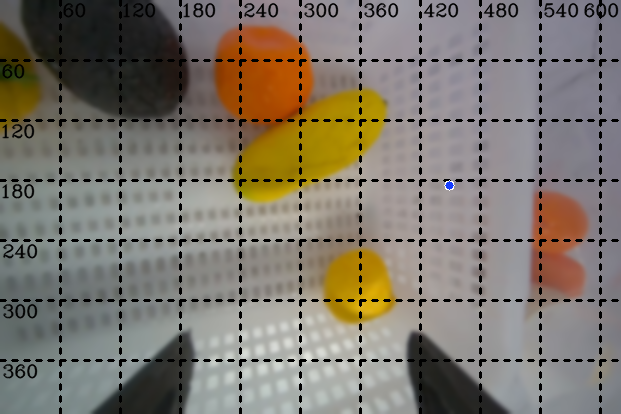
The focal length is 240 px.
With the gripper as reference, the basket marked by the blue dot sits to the right.
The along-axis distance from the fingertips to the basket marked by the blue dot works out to 8.9 cm.
